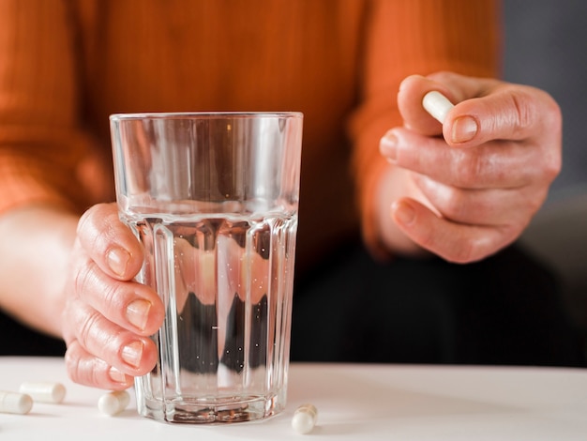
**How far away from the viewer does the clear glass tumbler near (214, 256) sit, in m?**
0.555 m

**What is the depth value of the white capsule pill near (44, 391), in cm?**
57.9 cm

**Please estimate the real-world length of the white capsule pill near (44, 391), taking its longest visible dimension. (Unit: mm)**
21 mm

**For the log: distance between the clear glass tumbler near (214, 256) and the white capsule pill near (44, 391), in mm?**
107 mm

